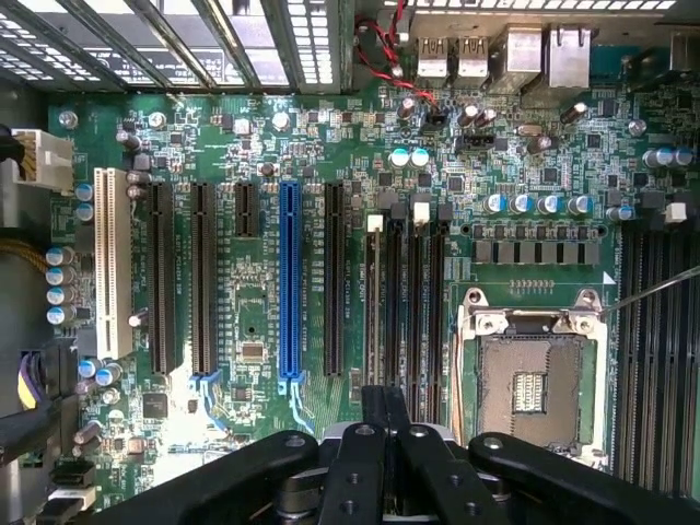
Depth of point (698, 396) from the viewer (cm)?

21.0 centimeters

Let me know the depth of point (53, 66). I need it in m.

0.174 meters

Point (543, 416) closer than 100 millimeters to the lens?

no

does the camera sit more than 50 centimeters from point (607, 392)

no

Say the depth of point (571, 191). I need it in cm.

20.6 centimeters

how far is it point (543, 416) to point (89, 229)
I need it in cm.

23.5 centimeters

